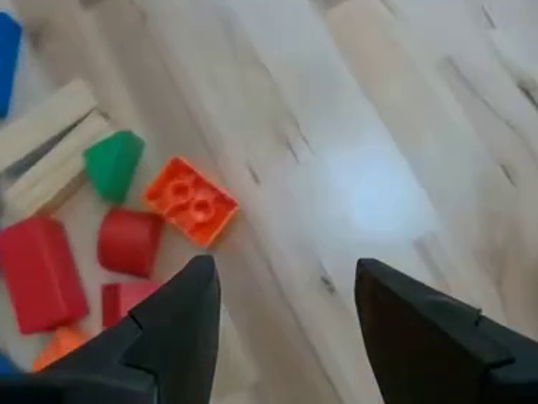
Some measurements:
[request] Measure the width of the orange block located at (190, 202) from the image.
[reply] It's about 1.3 inches across.
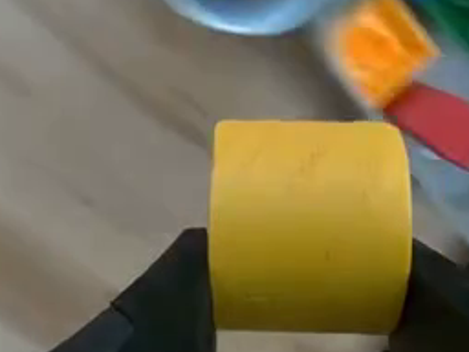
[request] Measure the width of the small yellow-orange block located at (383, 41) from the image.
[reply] It's about 1.2 inches across.
